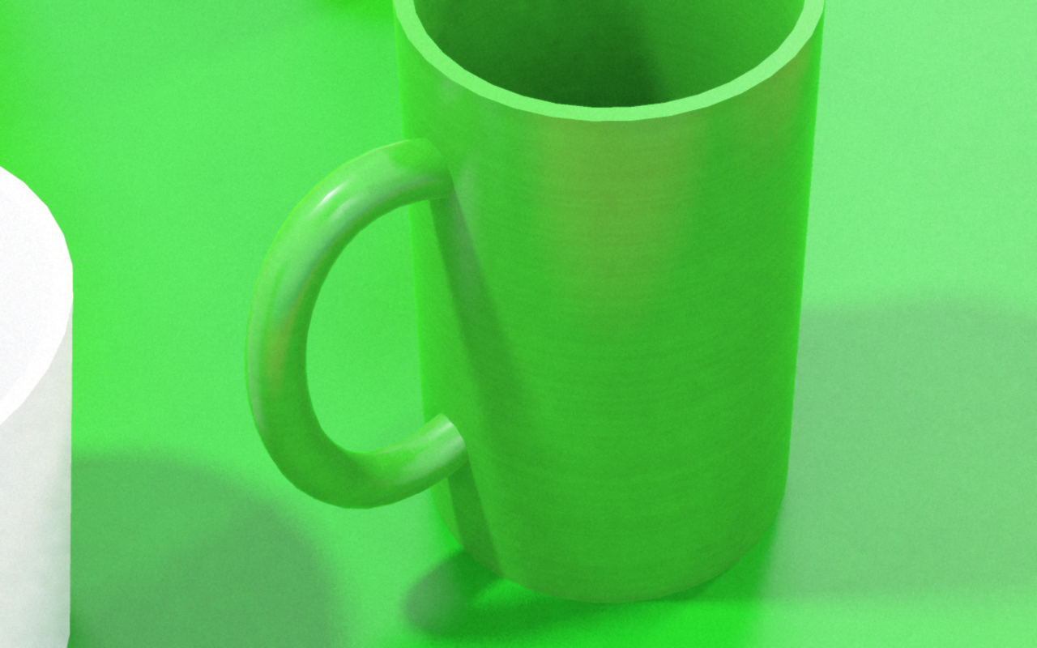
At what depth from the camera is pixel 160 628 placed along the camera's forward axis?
45.3 cm

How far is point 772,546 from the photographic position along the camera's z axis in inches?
18.24

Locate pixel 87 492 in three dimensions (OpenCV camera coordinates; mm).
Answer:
(-81, 32, 476)

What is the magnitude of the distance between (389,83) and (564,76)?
113 millimetres

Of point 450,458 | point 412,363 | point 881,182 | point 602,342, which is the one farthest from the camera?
point 881,182

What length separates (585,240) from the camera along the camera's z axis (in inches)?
15.41

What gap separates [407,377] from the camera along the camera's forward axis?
495 millimetres

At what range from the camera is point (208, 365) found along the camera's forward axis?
0.499 m

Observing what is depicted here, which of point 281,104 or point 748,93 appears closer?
point 748,93

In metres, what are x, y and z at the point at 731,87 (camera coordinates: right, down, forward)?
(0.032, -0.035, 0.378)

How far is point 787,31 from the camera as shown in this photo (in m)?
0.416

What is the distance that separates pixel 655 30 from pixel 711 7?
1.3 cm

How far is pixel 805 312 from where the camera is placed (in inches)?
19.89

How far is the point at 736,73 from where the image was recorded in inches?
17.26

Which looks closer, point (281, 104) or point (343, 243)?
point (343, 243)

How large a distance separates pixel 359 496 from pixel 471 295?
0.044 meters

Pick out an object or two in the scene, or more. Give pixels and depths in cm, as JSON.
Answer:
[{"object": "mug", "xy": [574, 284], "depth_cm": 39.9}]

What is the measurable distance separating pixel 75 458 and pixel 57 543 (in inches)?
2.48
